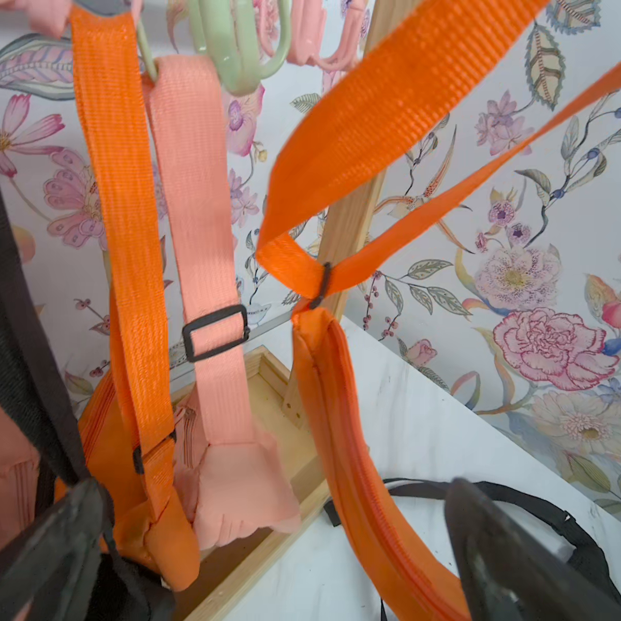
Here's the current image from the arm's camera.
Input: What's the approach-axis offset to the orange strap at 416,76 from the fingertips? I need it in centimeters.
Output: 3.5 centimeters
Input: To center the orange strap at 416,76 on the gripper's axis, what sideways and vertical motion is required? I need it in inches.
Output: right by 1.3 inches, up by 3.8 inches
